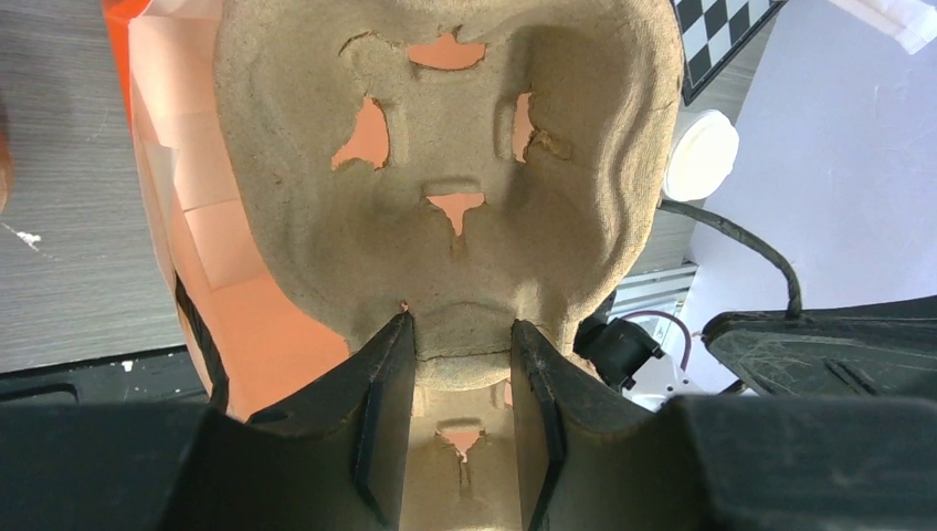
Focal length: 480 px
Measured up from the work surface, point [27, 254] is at 0.0 cm.
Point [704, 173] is 12.2 cm above the work surface.
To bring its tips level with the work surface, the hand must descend 27.9 cm.
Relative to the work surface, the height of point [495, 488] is 30.5 cm.
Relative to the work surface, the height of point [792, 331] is 33.4 cm.
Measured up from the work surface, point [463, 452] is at 29.1 cm.
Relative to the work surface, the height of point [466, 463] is 29.4 cm.
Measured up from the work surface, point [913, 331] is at 35.6 cm.
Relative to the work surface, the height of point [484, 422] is 29.0 cm.
